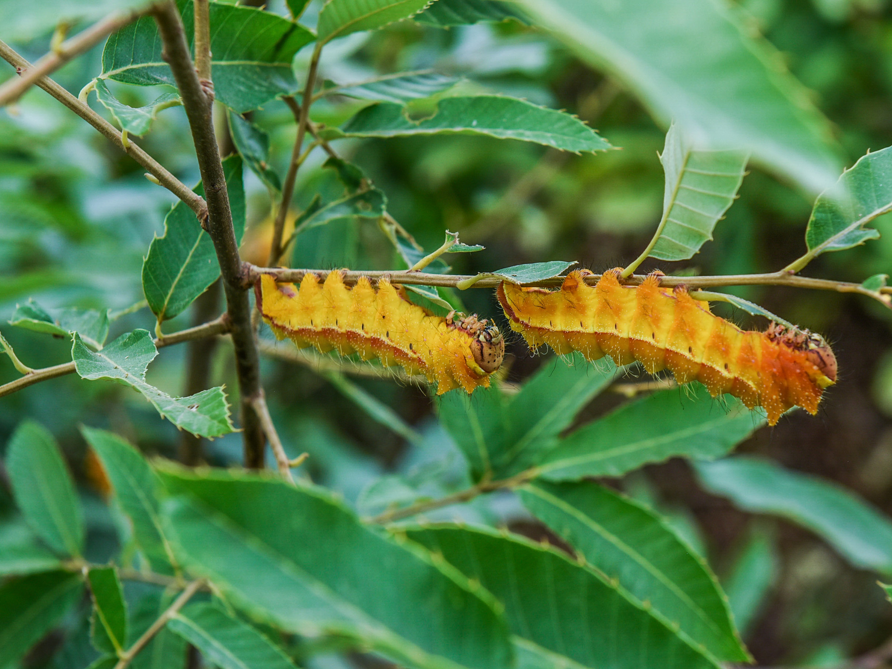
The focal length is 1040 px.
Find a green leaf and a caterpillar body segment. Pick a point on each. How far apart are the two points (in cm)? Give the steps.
Green leaf: pixel (481, 122), depth ~ 20.7 cm
Caterpillar body segment: pixel (673, 339), depth ~ 20.6 cm
Difference in the image plane ~ 5.8 cm
Depth difference = 20.7 - 20.6 = 0.1 cm
Total distance = sqrt(difference in the image plane**2 + depth difference**2) = sqrt(5.8**2 + 0.1**2) = 5.8 cm
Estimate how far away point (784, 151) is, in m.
0.105
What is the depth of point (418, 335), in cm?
21.4
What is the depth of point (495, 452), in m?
0.249
